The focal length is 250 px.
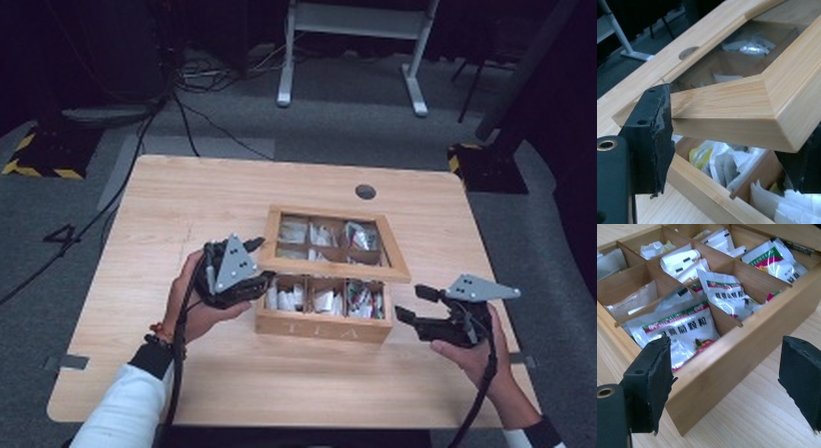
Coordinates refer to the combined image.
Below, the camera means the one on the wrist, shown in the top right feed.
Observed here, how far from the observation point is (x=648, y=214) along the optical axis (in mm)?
255

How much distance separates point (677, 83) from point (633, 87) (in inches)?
7.91

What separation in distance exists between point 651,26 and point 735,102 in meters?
2.421

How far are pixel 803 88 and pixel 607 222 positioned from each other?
0.062 meters

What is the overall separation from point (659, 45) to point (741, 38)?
1892mm

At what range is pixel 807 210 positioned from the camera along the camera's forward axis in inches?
5.66

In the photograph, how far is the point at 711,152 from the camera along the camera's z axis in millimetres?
221

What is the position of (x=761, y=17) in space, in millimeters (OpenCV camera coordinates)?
(71, -127, 327)

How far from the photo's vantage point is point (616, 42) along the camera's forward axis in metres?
2.235

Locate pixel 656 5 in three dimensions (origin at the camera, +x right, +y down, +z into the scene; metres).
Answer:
(-0.416, -0.840, 1.898)

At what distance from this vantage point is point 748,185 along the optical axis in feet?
0.564

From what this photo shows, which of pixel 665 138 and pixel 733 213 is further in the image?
pixel 733 213

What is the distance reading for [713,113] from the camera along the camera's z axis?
0.096m

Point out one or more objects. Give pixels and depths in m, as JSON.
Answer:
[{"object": "raised lid", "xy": [796, 81], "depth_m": 0.078}]

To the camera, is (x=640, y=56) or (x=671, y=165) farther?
(x=640, y=56)

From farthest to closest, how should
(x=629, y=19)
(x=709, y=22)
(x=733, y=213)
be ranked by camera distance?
(x=629, y=19), (x=709, y=22), (x=733, y=213)

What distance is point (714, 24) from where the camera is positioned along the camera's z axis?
0.555 m

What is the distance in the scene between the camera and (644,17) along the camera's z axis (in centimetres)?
233.9
